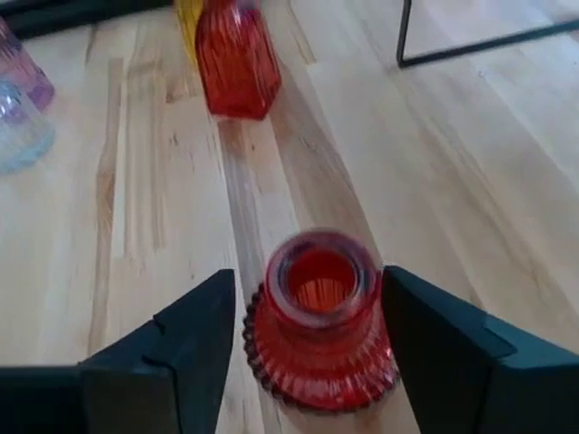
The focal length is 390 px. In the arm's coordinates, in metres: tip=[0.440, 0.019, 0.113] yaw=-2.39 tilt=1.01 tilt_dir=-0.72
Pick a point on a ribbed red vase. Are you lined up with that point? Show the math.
Ribbed red vase: pixel (322, 324)
Going straight down, the gripper lands at: (311, 283)
Gap right in the image ~ 0.002 m
Gap up in the image ~ -0.013 m
Image right, in the arm's axes = (cos(yaw), sin(yaw)) = (cos(-2.39), sin(-2.39)) = (-0.731, -0.683)
Image up, in the arm's axes = (-sin(yaw), cos(yaw)) = (0.683, -0.731)
Move = gap right * image right + gap up * image up = 0.002 * (-0.731, -0.683) + (-0.013) * (0.683, -0.731) = (-0.010, 0.008) m
Target = tip + move = (0.440, 0.019) + (-0.010, 0.008) = (0.430, 0.027) m
Distance to move = sqrt((-0.010)**2 + 0.008**2) = 0.013 m
Lined up (within 0.02 m)? 0.013 < 0.02, so yes
